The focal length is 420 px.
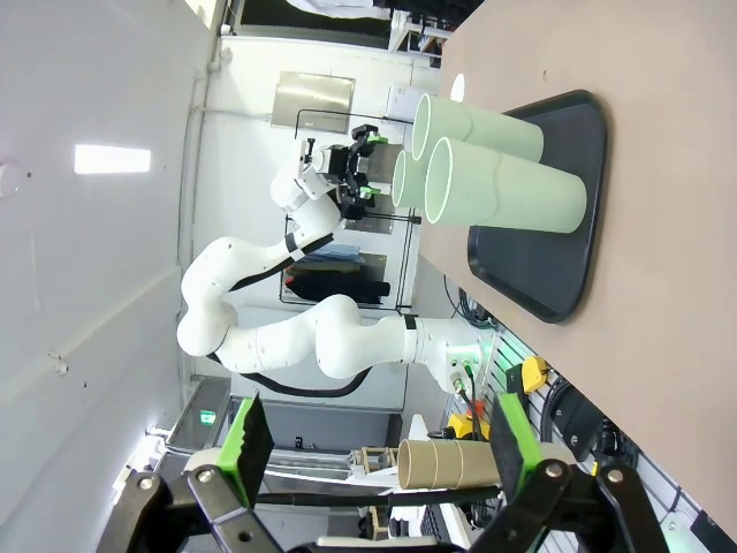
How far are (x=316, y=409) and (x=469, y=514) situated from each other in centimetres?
408.6

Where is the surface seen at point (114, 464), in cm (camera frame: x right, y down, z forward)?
(-200.7, 137.4, 259.0)

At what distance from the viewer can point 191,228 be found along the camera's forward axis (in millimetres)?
4009

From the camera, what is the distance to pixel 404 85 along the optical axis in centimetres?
399.7

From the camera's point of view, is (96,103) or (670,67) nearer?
(670,67)

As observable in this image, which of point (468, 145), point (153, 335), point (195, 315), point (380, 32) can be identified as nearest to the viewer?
point (468, 145)

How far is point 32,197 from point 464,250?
2.18 metres

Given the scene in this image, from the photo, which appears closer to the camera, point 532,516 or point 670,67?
point 532,516

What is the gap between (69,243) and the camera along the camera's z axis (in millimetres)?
2048

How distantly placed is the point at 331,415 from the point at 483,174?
4.68 meters

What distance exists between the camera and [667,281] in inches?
10.96

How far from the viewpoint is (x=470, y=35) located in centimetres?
77.4

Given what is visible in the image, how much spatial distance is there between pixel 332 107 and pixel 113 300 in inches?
109.57

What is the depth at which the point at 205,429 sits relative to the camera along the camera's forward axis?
3978mm

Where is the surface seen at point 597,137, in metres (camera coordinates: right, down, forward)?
(0.231, -0.155, 0.372)

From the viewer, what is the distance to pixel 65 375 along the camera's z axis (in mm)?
2029

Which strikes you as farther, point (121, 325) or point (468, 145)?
point (121, 325)

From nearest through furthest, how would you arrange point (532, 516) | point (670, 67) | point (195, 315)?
1. point (532, 516)
2. point (670, 67)
3. point (195, 315)

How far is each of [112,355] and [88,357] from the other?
1.151 ft

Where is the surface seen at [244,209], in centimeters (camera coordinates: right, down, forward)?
(-133.8, -80.5, 413.0)

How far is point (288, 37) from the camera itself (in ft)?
12.87

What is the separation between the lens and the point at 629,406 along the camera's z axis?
1.007 feet

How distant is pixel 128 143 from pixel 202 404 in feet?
9.44
